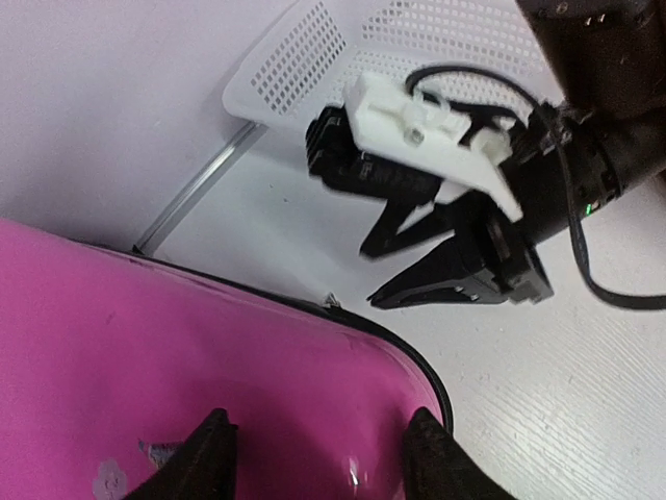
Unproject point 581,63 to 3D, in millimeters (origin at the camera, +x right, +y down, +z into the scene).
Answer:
(94, -67, 95)

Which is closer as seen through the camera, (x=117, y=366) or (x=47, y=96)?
(x=117, y=366)

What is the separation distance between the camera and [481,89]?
0.37m

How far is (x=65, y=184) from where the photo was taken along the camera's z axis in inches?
12.68

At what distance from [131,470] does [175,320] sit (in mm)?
55

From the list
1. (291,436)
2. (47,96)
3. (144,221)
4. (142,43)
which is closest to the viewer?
(291,436)

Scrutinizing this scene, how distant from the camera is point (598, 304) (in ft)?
0.87

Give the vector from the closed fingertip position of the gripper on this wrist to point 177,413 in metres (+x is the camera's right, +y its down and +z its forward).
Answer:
(-0.045, 0.000, 0.003)

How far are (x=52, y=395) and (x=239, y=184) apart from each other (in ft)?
1.13

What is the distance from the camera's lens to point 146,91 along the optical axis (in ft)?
1.10

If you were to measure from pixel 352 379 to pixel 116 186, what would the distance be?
1.303ft

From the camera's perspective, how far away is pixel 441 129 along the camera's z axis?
11.6 cm

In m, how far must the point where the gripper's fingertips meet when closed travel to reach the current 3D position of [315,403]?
0.008

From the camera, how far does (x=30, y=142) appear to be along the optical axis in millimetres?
263

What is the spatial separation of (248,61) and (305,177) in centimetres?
14.5

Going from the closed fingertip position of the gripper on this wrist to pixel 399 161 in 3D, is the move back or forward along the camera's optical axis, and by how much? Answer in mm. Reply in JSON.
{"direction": "forward", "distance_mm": 24}

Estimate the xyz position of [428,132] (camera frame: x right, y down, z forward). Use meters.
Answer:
(0.035, -0.038, 0.113)

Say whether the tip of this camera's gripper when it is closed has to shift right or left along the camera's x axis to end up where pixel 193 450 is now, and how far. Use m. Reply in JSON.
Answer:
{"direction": "left", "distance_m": 0.029}

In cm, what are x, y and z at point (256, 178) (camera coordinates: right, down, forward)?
(-8.0, -7.7, 41.0)

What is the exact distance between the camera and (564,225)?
0.14 m

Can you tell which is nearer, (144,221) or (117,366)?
(117,366)

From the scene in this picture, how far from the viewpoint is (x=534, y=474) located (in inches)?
9.08

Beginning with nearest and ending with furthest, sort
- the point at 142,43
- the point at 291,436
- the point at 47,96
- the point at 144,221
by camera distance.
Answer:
the point at 291,436, the point at 47,96, the point at 142,43, the point at 144,221

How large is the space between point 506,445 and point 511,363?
75 millimetres

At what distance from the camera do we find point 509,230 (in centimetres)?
13.9

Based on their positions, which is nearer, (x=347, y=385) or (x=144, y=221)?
(x=347, y=385)

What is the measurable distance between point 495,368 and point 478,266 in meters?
0.18
